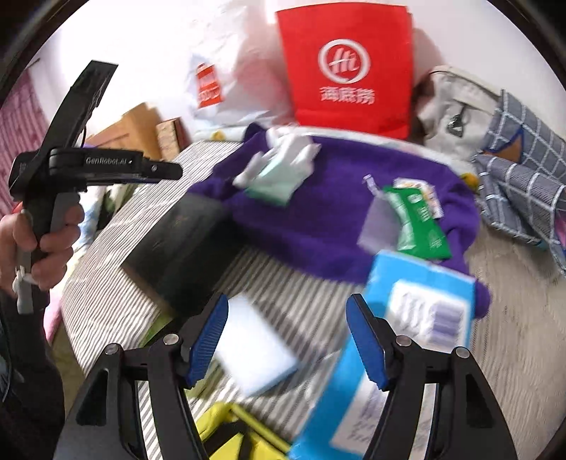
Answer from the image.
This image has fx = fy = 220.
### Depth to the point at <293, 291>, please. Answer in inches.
8.3 in

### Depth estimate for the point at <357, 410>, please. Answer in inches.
3.5 in

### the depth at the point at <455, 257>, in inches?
6.5 in

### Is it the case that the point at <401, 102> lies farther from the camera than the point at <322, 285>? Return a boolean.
True

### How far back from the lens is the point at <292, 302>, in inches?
8.0 in

